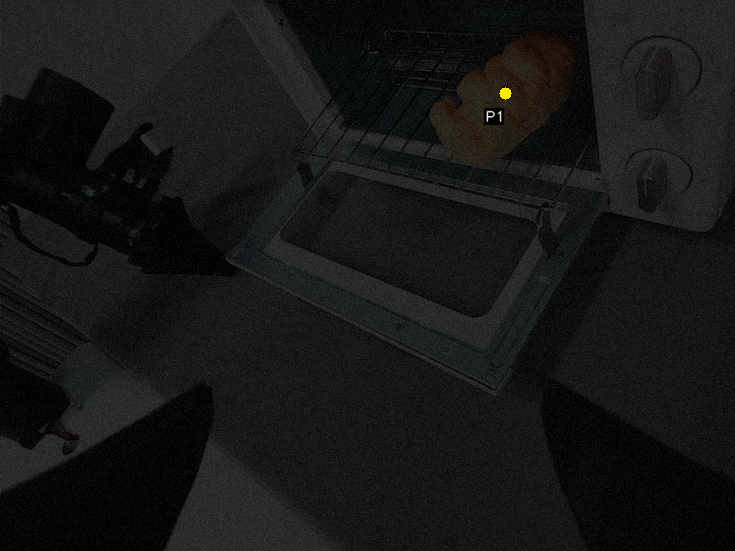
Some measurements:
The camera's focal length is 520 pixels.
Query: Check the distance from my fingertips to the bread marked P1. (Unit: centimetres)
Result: ~27.4 centimeters
